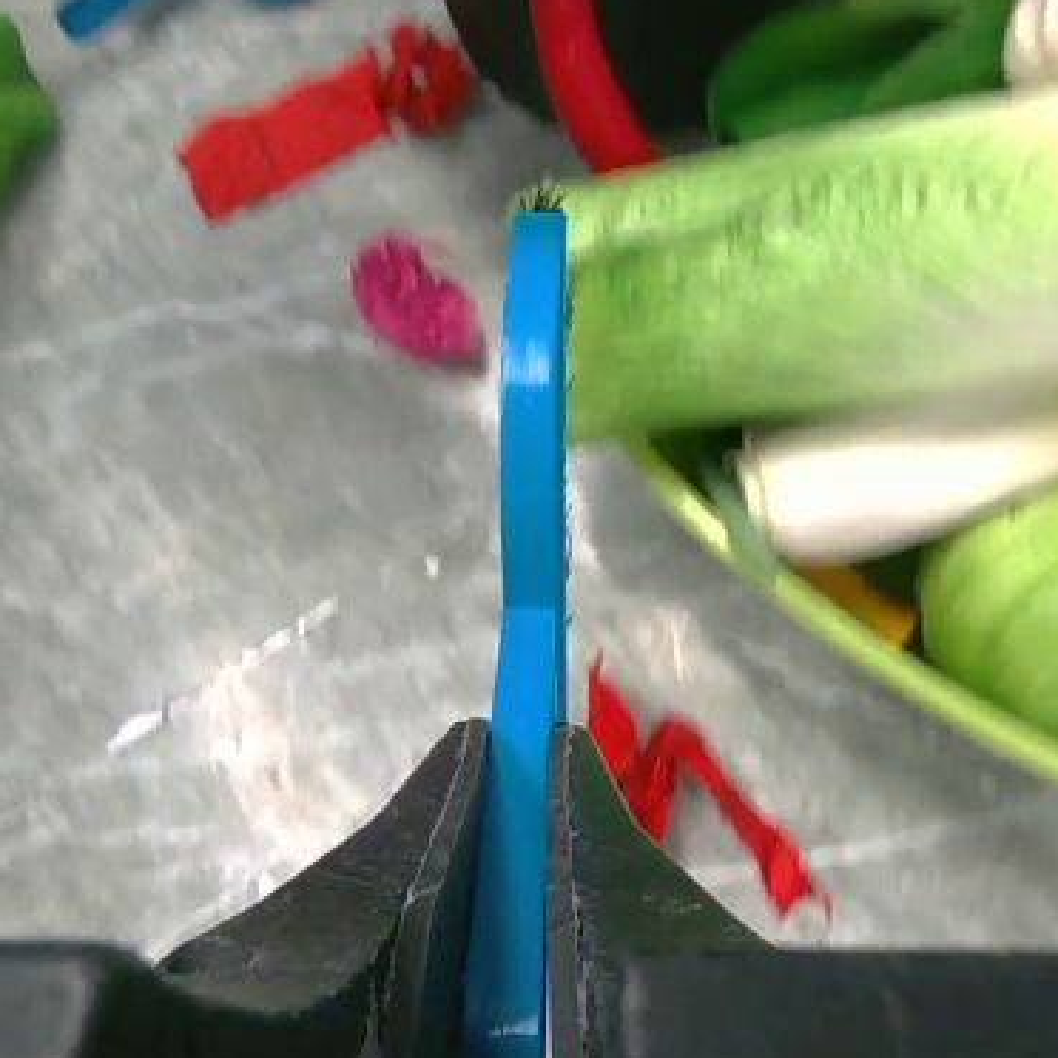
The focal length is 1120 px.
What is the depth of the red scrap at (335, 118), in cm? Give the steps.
Actual size ≈ 13.6 cm
Edge pixels: (194, 190), (458, 57)
Size in pixels = √((458 − 194)² + (190 − 57)²) = 296 px
Depth = focal length × actual size / size in pixels = 1120 × 13.6 / 296 = 51.5 cm
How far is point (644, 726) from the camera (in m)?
0.433
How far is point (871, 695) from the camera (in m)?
0.425
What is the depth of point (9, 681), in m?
0.471
